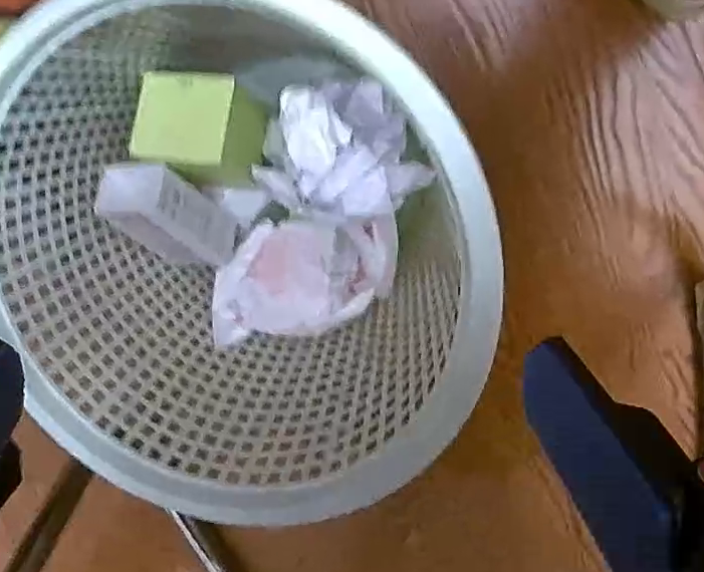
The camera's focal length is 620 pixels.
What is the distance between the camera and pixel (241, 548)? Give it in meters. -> The depth is 0.625 meters.
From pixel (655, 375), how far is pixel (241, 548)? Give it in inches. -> Somewhere around 17.6 inches.
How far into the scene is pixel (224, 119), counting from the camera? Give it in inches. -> It's roughly 12.0 inches from the lens.
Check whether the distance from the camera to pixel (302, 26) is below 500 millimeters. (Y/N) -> Y
